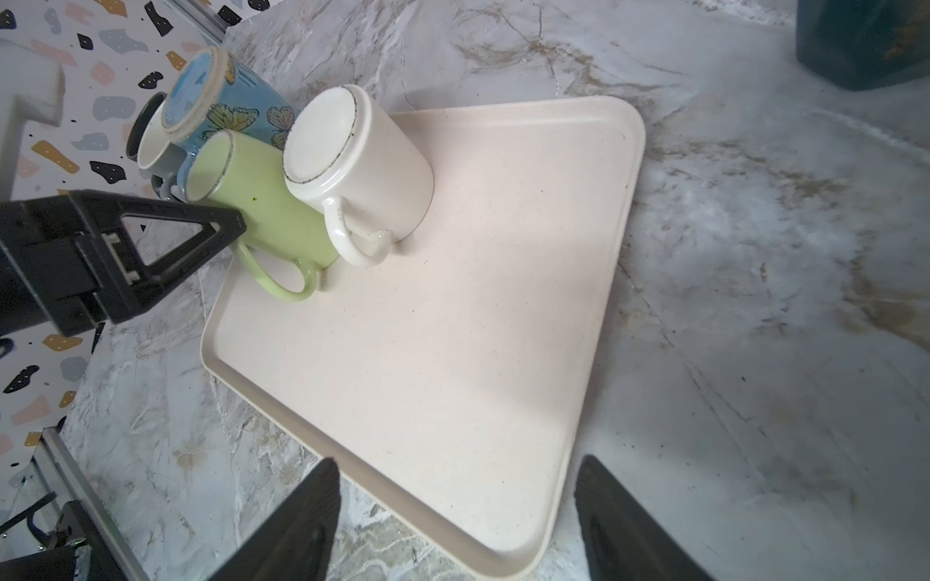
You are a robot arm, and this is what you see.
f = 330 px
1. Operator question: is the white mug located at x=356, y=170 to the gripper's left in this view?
yes
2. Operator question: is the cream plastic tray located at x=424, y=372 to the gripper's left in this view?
yes
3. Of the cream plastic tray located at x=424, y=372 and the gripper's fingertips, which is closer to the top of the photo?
the cream plastic tray located at x=424, y=372
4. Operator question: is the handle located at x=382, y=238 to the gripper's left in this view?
yes
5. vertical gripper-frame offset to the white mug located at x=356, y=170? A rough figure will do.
up: 2 inches
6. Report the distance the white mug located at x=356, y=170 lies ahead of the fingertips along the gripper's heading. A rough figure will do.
approx. 6 inches
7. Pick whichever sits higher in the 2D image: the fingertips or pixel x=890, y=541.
the fingertips
